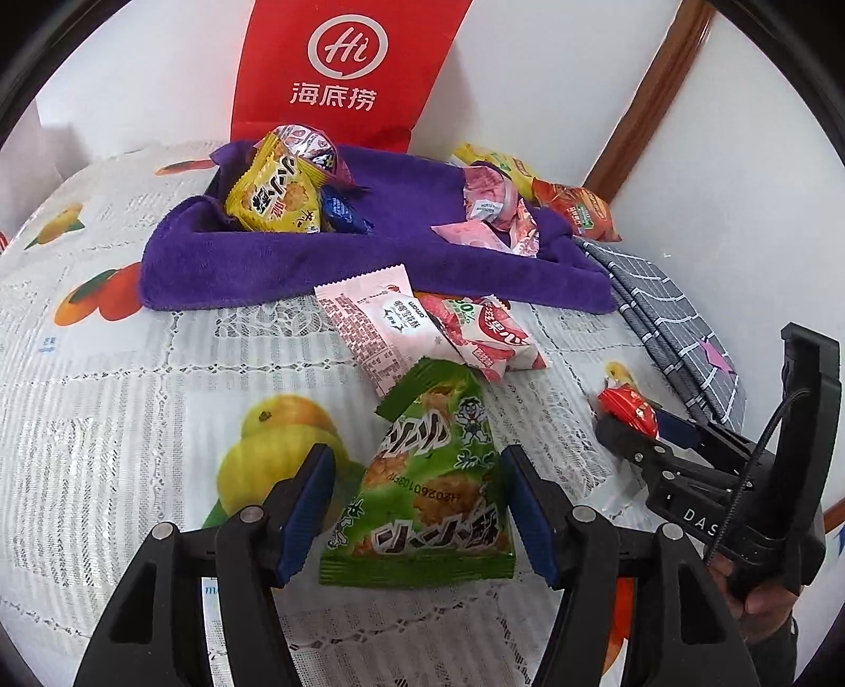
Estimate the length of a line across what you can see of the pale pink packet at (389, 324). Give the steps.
True size ~ 4.3 cm
Edge pixels: (350, 349), (421, 305)
Size in the image = sqrt((421 - 350)**2 + (349 - 305)**2) = 84 px
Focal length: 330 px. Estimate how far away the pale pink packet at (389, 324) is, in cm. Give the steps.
Depth = focal length * true size / size in the image = 330 * 4.3 / 84 = 16.9 cm
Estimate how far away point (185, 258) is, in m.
0.127
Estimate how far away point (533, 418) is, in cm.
17.2
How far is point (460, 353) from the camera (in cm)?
16.4
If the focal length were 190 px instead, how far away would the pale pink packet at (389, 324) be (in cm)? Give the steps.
Depth = focal length * true size / size in the image = 190 * 4.3 / 84 = 9.7 cm
